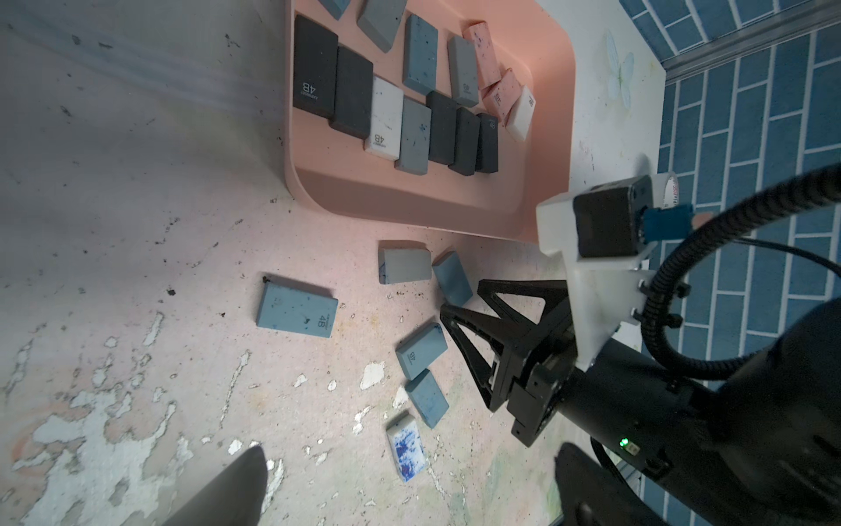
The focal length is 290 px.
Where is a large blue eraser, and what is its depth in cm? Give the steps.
Position in the image: (298, 311)
Edge pixels: (260, 303), (333, 322)
Span in pixels = sqrt((333 - 260)**2 + (322 - 303)**2) = 75 px
True span ~ 4.4 cm
Depth = focal length * true span / span in pixels = 290 * 4.4 / 75 = 17.0 cm
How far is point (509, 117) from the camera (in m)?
0.288
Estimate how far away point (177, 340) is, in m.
0.153
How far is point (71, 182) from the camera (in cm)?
12.8
